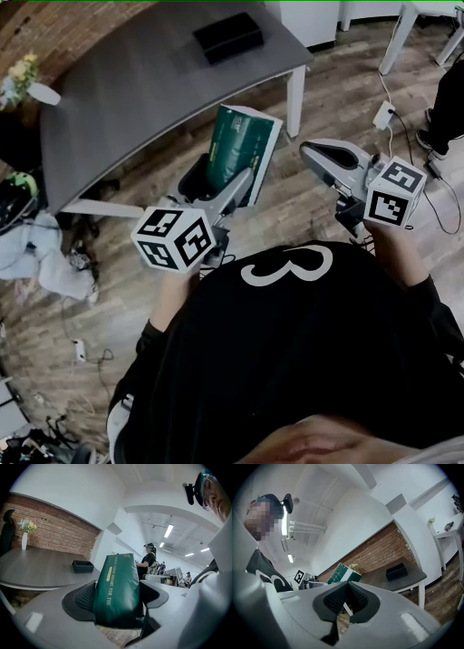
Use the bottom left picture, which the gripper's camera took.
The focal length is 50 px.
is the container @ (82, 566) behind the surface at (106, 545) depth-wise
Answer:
no
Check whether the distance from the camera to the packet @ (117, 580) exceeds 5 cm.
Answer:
yes
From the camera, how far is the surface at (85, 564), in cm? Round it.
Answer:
Roughly 62 cm from the viewpoint.
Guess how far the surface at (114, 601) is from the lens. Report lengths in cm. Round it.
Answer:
Maybe 8 cm.
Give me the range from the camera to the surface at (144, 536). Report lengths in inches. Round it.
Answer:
Maybe 150 in.
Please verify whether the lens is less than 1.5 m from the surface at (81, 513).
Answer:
yes
